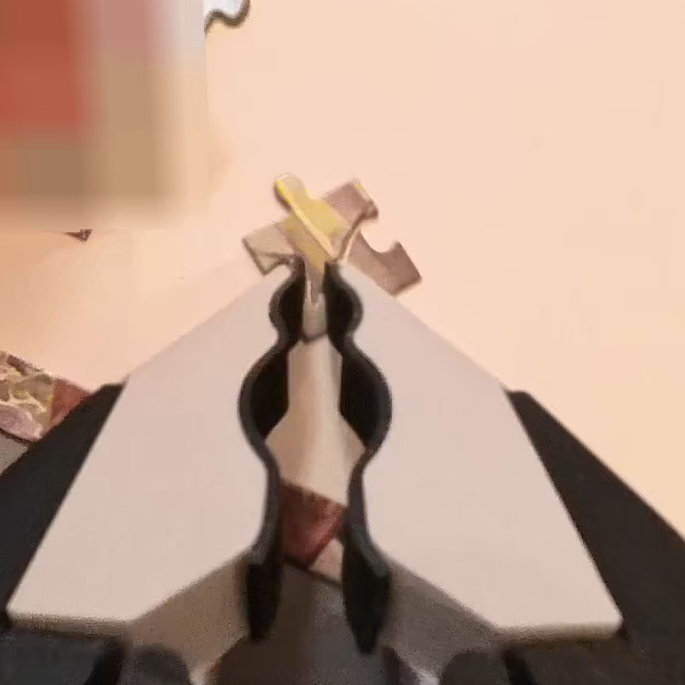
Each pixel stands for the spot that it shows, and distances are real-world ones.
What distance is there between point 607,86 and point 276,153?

About 9.7 centimeters

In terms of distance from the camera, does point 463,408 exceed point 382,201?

No

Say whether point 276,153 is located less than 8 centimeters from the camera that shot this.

No

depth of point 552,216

About 17.1 centimeters

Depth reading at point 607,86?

About 18.3 centimeters

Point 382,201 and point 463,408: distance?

About 8.8 centimeters

